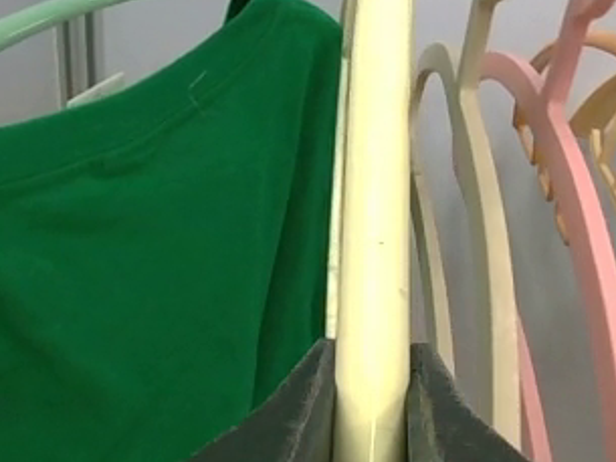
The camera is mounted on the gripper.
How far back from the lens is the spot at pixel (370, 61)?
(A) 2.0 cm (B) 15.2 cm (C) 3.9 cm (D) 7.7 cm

(B) 15.2 cm

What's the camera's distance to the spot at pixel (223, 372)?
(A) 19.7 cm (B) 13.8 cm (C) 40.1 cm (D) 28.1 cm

(C) 40.1 cm

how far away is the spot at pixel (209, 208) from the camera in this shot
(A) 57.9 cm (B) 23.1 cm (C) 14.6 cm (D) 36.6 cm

(D) 36.6 cm

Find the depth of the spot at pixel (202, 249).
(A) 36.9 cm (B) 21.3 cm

(A) 36.9 cm

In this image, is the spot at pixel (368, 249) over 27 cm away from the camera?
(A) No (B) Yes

(A) No

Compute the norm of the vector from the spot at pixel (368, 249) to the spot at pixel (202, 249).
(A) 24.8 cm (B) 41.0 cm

(A) 24.8 cm

